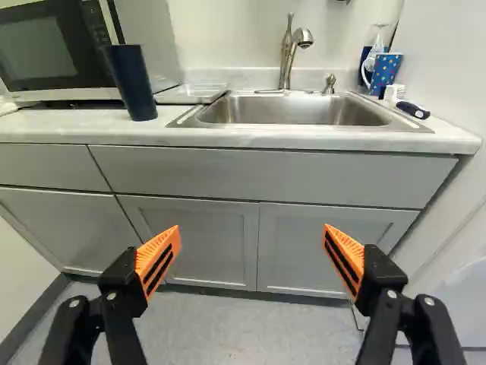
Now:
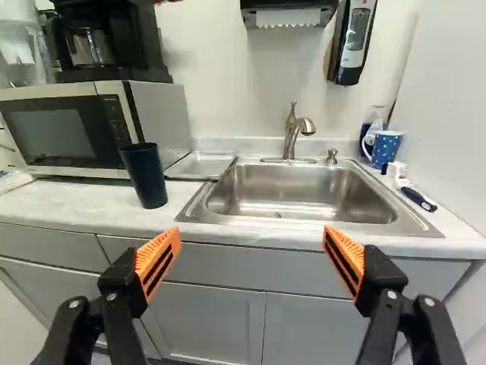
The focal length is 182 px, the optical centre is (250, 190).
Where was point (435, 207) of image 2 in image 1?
[427, 114]
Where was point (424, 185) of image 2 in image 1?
[420, 102]
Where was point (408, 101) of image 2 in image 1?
[410, 15]
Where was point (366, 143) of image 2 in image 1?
[366, 69]
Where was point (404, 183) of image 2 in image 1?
[400, 100]
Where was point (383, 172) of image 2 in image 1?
[380, 97]
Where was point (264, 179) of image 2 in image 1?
[259, 112]
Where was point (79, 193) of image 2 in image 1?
[65, 116]
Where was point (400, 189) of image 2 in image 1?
[396, 106]
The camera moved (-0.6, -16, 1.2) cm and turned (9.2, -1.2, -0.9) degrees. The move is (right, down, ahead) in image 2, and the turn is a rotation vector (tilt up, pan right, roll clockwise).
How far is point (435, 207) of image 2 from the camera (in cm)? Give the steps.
Same point in image 1: (427, 114)
Lens distortion: too large to triangulate
Depth ~ 45.8 cm
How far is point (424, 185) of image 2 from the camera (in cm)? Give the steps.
Same point in image 1: (420, 102)
Lens distortion: too large to triangulate
Depth ~ 54.0 cm
